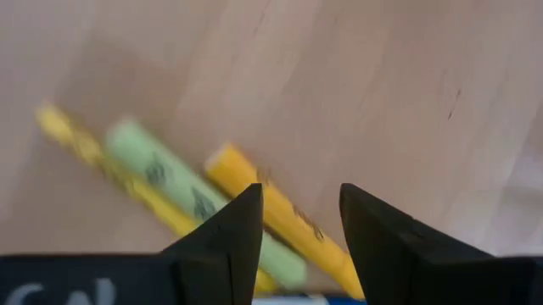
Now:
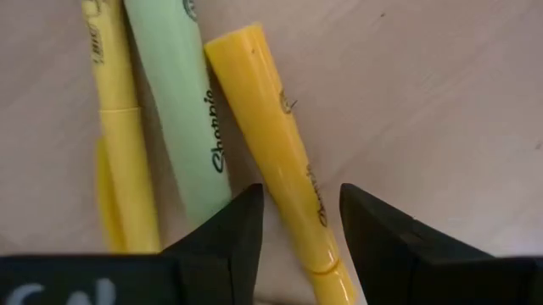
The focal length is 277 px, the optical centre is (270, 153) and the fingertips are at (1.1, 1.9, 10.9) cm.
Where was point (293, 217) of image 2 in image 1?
[296, 240]
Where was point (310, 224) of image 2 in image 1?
[311, 242]
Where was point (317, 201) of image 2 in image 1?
[310, 227]
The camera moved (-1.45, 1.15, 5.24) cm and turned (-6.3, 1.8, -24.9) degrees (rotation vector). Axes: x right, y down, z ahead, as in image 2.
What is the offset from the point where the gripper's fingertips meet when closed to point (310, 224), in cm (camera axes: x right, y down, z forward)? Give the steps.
Same point in image 1: (311, 242)
Lens distortion: small
Corrected for the turn = (311, 242) rotated by (6.3, -1.8, 24.9) degrees = (268, 217)
Parallax in x = 268 - 310 = -42 px
Pixels from centre = 268 - 270 = -2 px
Depth = (focal length · move right - pixels from centre · move ahead) / parallax = (277 · (-1.45) - (-2) · 5.24) / (-42) = (-401.65 - (-10.48)) / (-42) = -391.17 / (-42) = 9.3 cm
Right of the camera = (x - centre x) · depth / focal length = (310 - 270) · 9.3 / 277 = 1.3 cm
Down from the camera = (y - centre y) · depth / focal length = (224 - 153) · 9.3 / 277 = 2.4 cm
From the fingertips = (right, down, depth) - fingertips = (1.3, 2.4, 9.3) - (1.1, 1.9, 10.9) = (0.2, 0.5, -1.6) cm
If I closed now, would that point be between the fingertips? yes
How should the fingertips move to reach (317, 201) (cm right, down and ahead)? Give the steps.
Same point in image 1: (310, 227)
Lens distortion: small
Corrected for the turn = (310, 227) rotated by (6.3, -1.8, 24.9) degrees = (273, 204)
Parallax in x = 273 - 317 = -44 px
Pixels from centre = 273 - 270 = 3 px
Depth = (focal length · move right - pixels from centre · move ahead) / parallax = (277 · (-1.45) - 3 · 5.24) / (-44) = (-401.65 - 15.72) / (-44) = -417.37 / (-44) = 9.5 cm
Right of the camera = (x - centre x) · depth / focal length = (317 - 270) · 9.5 / 277 = 1.6 cm
Down from the camera = (y - centre y) · depth / focal length = (201 - 153) · 9.5 / 277 = 1.6 cm
From the fingertips = (right, down, depth) - fingertips = (1.6, 1.6, 9.5) - (1.1, 1.9, 10.9) = (0.5, -0.3, -1.4) cm
If I closed now, would that point be between the fingertips? yes
